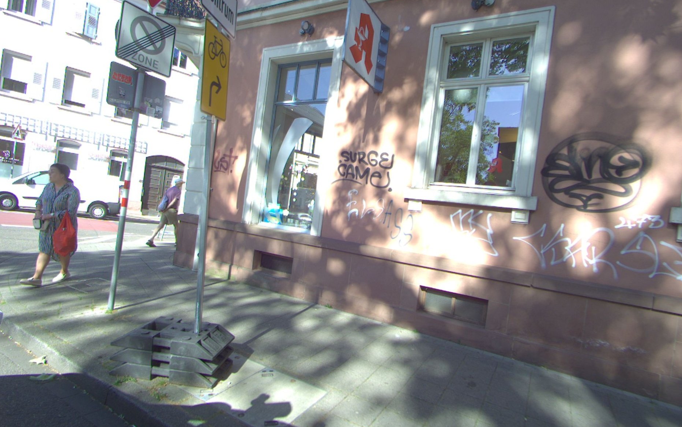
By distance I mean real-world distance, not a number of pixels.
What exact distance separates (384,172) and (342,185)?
2.05 ft

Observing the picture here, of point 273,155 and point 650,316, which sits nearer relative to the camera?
point 650,316

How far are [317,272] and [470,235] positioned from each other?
6.94 feet

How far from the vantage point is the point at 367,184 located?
485 cm

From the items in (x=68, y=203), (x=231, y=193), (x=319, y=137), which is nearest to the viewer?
(x=68, y=203)

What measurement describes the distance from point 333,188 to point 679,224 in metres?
3.67

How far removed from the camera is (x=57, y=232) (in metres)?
4.78

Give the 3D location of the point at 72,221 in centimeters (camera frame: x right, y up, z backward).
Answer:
(-368, -11, -496)

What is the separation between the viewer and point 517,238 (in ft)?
12.8

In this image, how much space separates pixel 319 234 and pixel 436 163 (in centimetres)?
186

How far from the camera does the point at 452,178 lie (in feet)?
25.1

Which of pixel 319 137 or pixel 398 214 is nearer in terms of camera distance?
pixel 398 214

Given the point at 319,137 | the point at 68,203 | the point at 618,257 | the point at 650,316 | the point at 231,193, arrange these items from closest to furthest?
the point at 650,316
the point at 618,257
the point at 68,203
the point at 231,193
the point at 319,137

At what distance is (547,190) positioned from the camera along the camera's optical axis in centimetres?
376

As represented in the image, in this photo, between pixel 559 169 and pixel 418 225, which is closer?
pixel 559 169

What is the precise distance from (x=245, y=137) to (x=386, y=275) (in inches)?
128

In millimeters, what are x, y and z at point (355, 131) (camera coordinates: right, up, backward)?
(205, 1082, -4965)

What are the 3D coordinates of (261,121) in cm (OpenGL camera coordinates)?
(-129, 144, -587)

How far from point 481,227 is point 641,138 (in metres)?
1.65

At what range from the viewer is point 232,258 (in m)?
5.92

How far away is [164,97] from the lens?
164 inches

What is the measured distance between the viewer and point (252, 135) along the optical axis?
19.4 feet

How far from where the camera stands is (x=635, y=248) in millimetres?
3402
